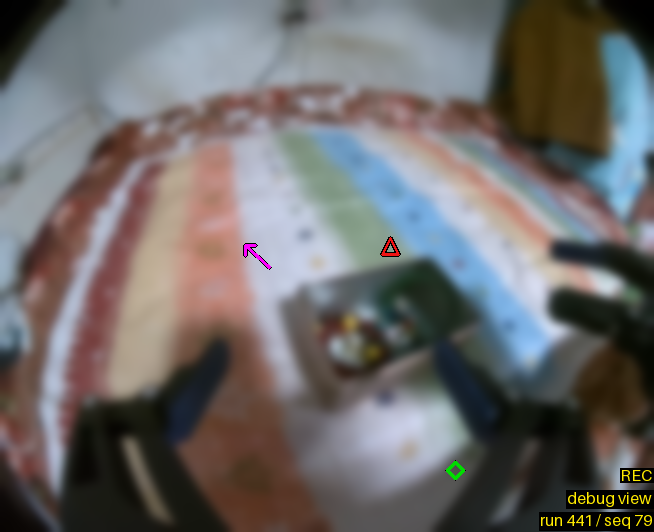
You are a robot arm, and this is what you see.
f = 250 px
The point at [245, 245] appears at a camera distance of 330 mm.
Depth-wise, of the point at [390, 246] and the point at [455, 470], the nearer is the point at [455, 470].
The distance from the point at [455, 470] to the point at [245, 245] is 366 mm.
